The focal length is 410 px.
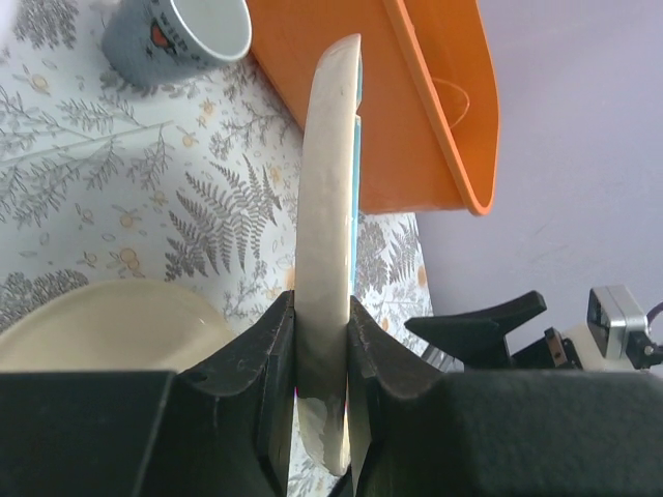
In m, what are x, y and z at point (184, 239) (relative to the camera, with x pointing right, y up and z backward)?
(-0.109, 0.010, -0.321)

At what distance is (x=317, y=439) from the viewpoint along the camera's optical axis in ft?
0.399

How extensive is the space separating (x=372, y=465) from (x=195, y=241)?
29.4 centimetres

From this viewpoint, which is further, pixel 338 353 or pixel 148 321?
pixel 148 321

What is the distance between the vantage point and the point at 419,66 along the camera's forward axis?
317 millimetres

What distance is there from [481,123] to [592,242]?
0.889ft

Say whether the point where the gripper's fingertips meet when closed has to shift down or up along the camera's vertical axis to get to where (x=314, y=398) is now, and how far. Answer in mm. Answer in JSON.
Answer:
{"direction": "down", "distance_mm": 24}

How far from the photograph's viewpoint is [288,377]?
0.089 metres

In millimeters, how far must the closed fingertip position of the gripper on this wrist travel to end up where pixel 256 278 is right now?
244

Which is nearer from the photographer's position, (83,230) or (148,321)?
(83,230)

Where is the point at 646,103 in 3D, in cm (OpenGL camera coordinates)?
(45.0, 20.8, -55.8)

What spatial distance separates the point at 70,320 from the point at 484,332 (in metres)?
0.328

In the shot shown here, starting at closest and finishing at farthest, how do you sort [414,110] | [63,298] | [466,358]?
[63,298], [414,110], [466,358]

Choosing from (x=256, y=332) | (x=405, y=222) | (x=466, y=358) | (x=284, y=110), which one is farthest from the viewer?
(x=405, y=222)

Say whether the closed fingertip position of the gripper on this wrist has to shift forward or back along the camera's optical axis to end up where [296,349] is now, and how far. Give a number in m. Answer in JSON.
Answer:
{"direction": "back", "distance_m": 0.035}

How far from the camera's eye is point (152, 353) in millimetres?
290

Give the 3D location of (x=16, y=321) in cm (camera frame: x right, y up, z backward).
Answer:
(-17.1, -3.9, -22.4)

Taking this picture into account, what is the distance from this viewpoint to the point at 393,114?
0.367 m

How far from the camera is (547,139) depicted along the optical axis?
631mm

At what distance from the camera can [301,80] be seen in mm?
380

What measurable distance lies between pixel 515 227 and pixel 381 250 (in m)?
0.258

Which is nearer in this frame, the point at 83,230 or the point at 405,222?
the point at 83,230

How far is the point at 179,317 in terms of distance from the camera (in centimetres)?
31.0

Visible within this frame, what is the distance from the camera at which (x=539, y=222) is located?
0.672 m

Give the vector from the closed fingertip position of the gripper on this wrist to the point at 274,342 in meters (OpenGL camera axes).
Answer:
(-0.010, -0.003, 0.054)

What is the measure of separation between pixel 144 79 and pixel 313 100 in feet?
0.699

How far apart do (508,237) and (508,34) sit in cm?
32.4
